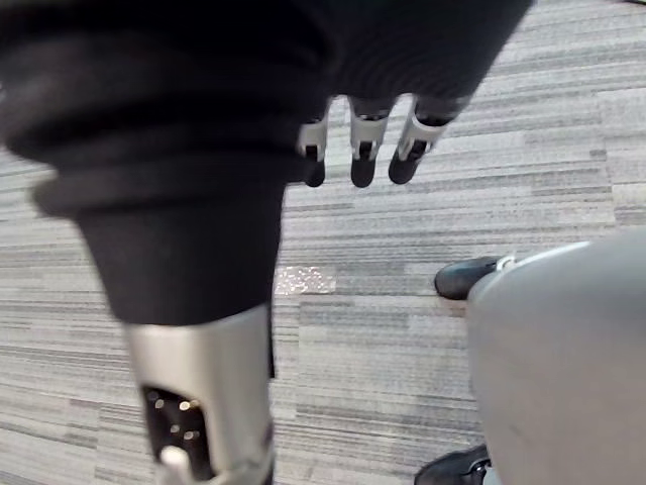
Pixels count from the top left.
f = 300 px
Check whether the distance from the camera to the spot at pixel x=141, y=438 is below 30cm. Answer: No.
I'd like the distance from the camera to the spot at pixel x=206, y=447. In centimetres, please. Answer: Approx. 6.8cm.
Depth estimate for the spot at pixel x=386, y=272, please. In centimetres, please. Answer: Approx. 55.0cm.
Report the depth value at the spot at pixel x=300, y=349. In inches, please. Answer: Approx. 22.3in.
